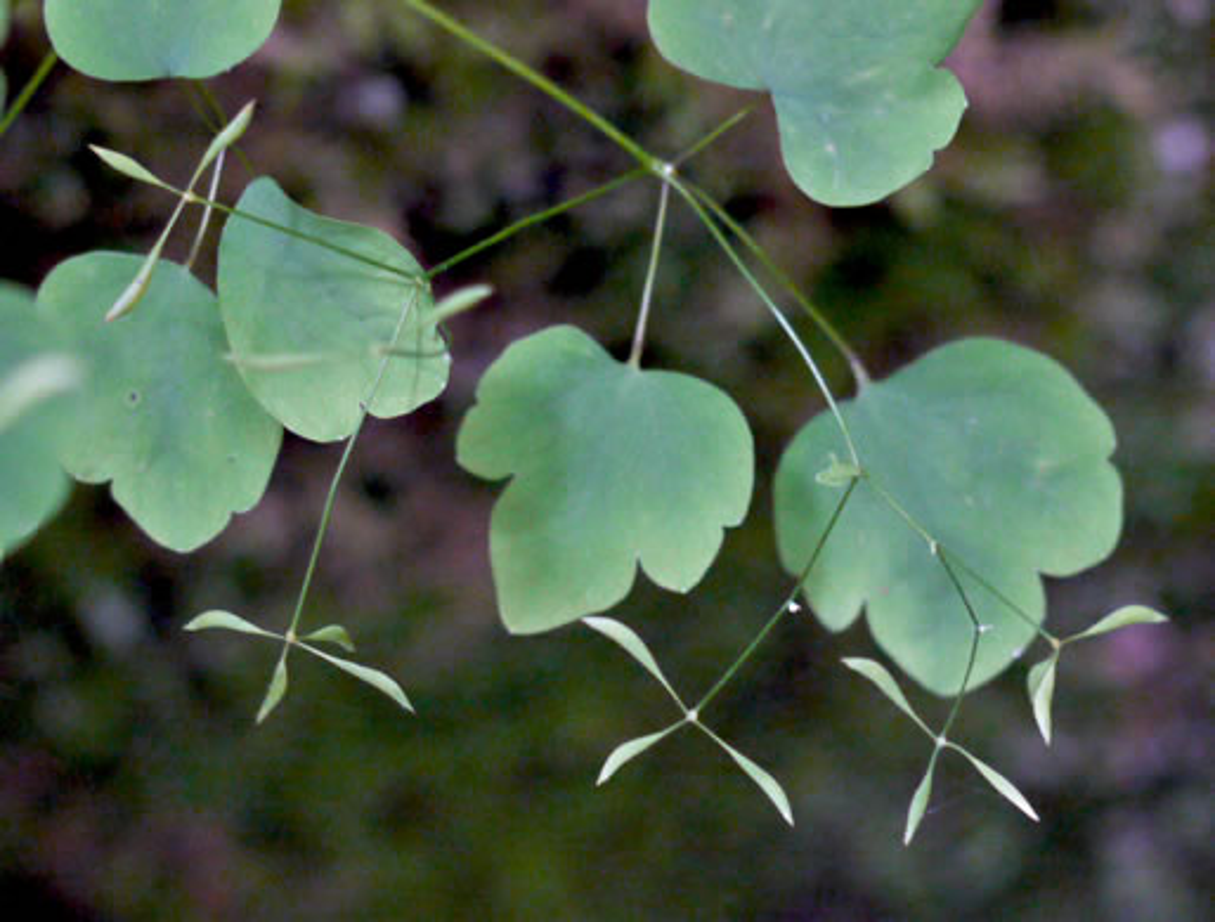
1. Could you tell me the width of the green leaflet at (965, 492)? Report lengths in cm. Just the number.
2.6
